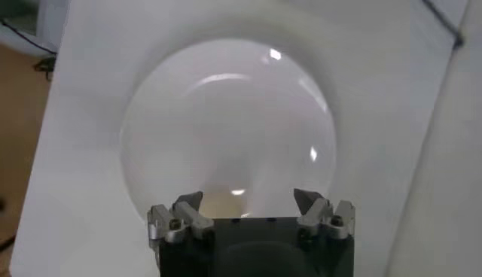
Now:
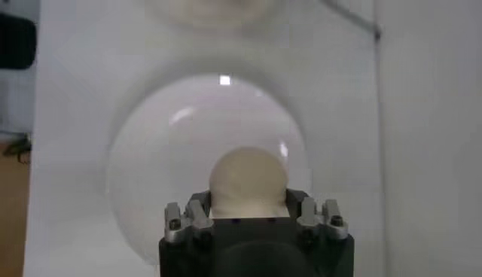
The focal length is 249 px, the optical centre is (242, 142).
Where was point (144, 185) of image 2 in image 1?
[157, 142]
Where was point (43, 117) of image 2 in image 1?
[69, 44]
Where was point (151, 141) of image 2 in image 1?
[174, 98]
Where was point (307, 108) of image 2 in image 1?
[349, 104]
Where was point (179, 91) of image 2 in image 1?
[216, 51]
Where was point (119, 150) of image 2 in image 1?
[139, 100]
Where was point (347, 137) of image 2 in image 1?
[381, 147]
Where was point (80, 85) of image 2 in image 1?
[113, 18]
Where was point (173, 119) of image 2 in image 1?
[202, 80]
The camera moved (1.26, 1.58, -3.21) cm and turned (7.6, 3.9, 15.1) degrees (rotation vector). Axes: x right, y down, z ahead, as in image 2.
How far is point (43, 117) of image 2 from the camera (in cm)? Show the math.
In image 1: (69, 44)
Lens distortion: small
Corrected for the turn = (69, 44) rotated by (-7.6, -3.9, -15.1) degrees = (33, 127)
Disparity in x = 33 - 43 = -10 px
Pixels from centre = 33 - 242 = -209 px
Depth = (focal length × move right - pixels from centre × move ahead) / disparity = (249 × 1.26 - (-209) × (-3.21)) / (-10) = (313.74 - 670.89) / (-10) = -357.15 / (-10) = 35.7 cm
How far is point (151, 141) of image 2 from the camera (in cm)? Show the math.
In image 1: (174, 98)
Lens distortion: small
Corrected for the turn = (174, 98) rotated by (-7.6, -3.9, -15.1) degrees = (151, 152)
Disparity in y = 152 - 141 = 11 px
Pixels from centre = 152 - 142 = 10 px
Depth = (focal length × move down - pixels from centre × move ahead) / disparity = (249 × 1.58 - 10 × (-3.21)) / 11 = (393.42 - (-32.1)) / 11 = 425.52 / 11 = 38.7 cm
